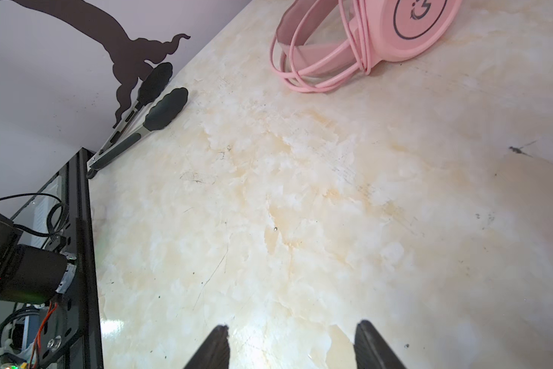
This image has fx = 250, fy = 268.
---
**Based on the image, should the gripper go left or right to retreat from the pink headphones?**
left

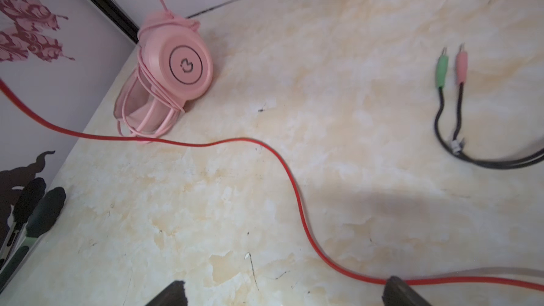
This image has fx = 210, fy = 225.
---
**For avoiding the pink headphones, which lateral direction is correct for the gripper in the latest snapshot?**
right

